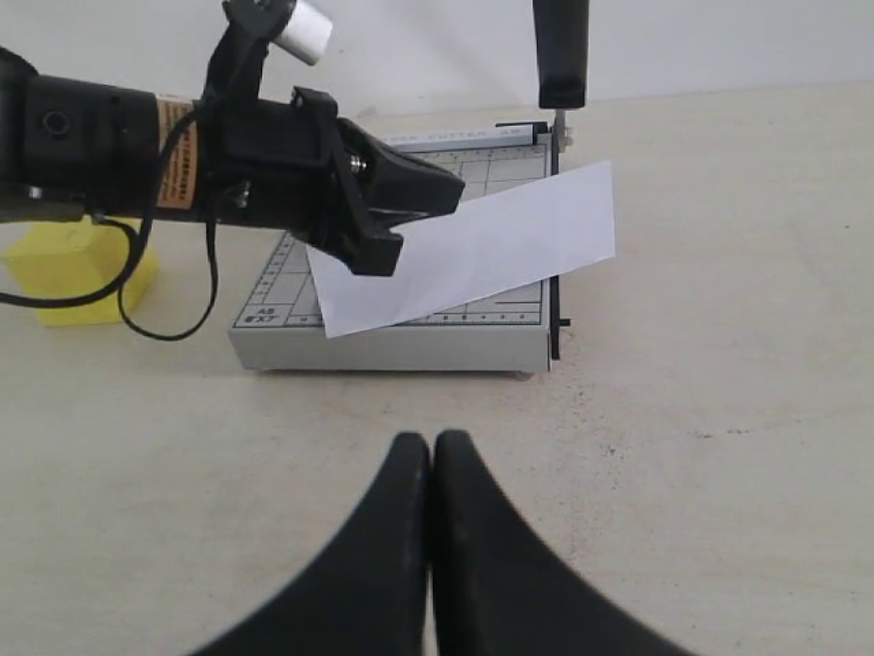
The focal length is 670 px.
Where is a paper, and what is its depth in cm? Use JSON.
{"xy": [544, 228], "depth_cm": 40.5}
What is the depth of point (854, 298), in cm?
37.7
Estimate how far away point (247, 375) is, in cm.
40.0
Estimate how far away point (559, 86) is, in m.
0.279
